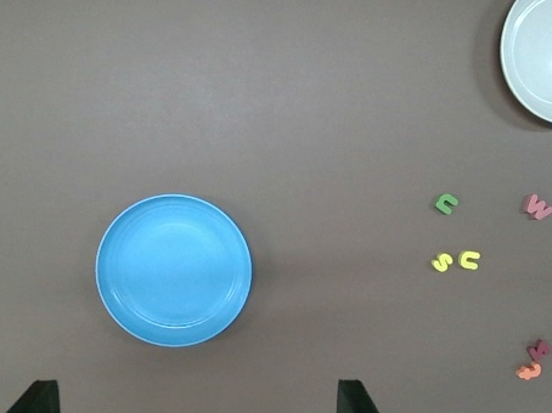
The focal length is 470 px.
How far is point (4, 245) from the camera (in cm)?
61.9
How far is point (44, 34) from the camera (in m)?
0.594
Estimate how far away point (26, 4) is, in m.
0.590
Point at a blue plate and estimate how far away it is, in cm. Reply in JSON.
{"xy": [174, 269], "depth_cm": 61.7}
